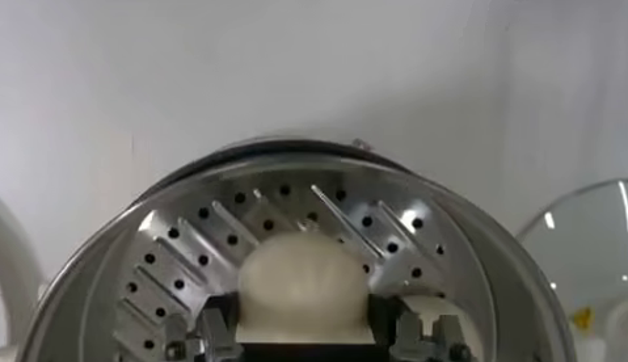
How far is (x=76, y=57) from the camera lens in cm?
37.0

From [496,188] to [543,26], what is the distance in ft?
0.53

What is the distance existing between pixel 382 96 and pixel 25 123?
331 mm

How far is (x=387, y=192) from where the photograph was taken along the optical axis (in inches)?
10.95

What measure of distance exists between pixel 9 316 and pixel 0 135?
0.17m

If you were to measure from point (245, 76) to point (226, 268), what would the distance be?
19.5 centimetres

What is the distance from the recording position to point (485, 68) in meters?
0.43

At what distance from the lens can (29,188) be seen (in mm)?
380

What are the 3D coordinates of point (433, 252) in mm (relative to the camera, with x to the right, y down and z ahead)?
(78, 47, 288)

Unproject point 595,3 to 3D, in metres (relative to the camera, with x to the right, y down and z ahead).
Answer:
(0.270, -0.170, 0.440)

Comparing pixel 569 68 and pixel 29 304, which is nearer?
pixel 29 304

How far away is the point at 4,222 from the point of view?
1.249ft

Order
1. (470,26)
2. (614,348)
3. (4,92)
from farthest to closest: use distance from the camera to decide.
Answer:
(614,348) > (470,26) > (4,92)

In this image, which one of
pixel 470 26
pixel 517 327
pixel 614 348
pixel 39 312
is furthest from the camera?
pixel 614 348

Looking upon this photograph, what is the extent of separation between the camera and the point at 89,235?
39.6 cm

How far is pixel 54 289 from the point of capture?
0.623 feet

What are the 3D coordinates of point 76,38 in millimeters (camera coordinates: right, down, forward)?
(-210, -125, 368)

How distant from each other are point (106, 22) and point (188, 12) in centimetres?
7.2

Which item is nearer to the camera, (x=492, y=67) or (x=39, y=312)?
(x=39, y=312)

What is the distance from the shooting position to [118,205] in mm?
395

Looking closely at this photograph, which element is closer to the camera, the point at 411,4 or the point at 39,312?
the point at 39,312

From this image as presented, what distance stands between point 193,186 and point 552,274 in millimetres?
433

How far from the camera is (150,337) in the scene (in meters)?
0.28
